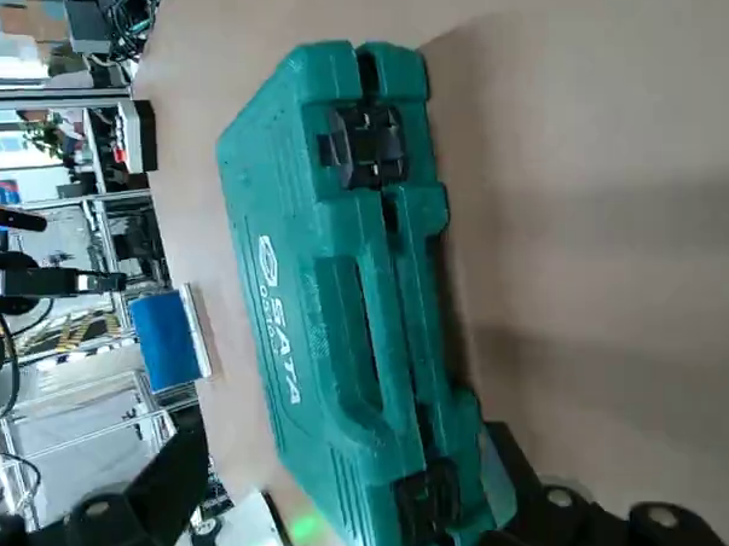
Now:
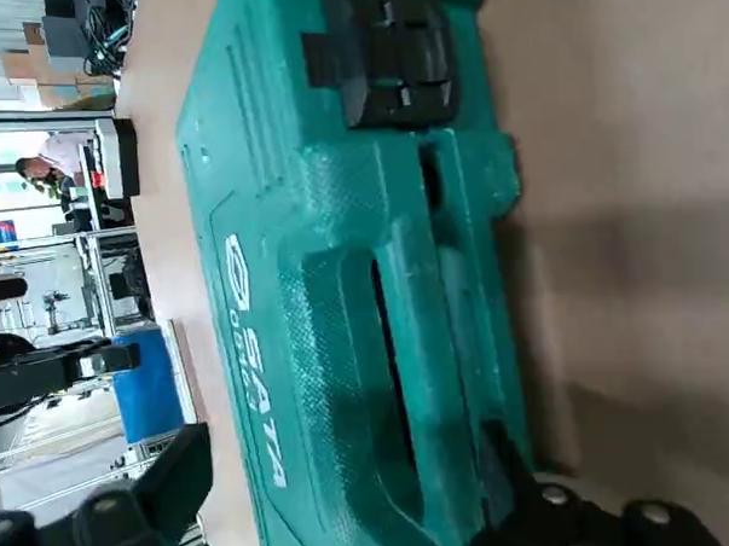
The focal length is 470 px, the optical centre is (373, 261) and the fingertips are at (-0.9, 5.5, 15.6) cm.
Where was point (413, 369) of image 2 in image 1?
[376, 325]
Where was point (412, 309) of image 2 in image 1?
[377, 291]
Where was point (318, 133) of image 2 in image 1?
[325, 192]
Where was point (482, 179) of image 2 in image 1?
[421, 215]
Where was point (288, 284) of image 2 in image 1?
[305, 273]
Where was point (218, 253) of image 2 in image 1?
[251, 244]
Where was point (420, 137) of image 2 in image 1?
[385, 189]
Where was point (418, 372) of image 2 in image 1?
[379, 326]
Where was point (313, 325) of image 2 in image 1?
[320, 298]
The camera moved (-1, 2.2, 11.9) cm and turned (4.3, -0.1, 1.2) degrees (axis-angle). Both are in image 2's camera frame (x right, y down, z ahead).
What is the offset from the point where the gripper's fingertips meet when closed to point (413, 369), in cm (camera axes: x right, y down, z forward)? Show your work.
Match in image 1: (376, 325)
Lens distortion: small
Without the rotation = (376, 325) rotated by (-4.3, 0.1, -1.2) degrees = (379, 361)
Parallax in x = 379 - 413 = -34 px
Pixels from centre = 379 - 373 = 6 px
Depth = (focal length * move right - pixels from centre * move ahead) / parallax = (470 * (-1) - 6 * 11.9) / (-34) = (-470 - 71.4) / (-34) = -541.4 / (-34) = 15.9 cm
Right of the camera = (x - centre x) * depth / focal length = (413 - 373) * 15.9 / 470 = 1.4 cm
Down from the camera = (y - centre y) * depth / focal length = (369 - 261) * 15.9 / 470 = 3.7 cm
From the fingertips = (right, down, depth) - fingertips = (1.4, 3.7, 15.9) - (-0.9, 5.5, 15.6) = (2.3, -1.8, 0.3) cm
Between the fingers? maybe
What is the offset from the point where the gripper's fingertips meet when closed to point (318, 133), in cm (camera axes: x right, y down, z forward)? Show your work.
Match in image 1: (325, 192)
Lens distortion: small
Without the rotation = (325, 192) rotated by (-4.3, 0.1, -1.2) degrees = (325, 229)
Parallax in y = 229 - 133 = 96 px
Pixels from centre = 229 - 261 = -32 px
Depth = (focal length * move down - pixels from centre * move ahead) / parallax = (470 * 2.2 - (-32) * 11.9) / 96 = (1034 - (-380.8)) / 96 = 1414.8 / 96 = 14.7 cm
Right of the camera = (x - centre x) * depth / focal length = (318 - 373) * 14.7 / 470 = -1.7 cm
Down from the camera = (y - centre y) * depth / focal length = (133 - 261) * 14.7 / 470 = -4.0 cm
From the fingertips = (right, down, depth) - fingertips = (-1.7, -4.0, 14.7) - (-0.9, 5.5, 15.6) = (-0.8, -9.5, -0.9) cm
Between the fingers? no
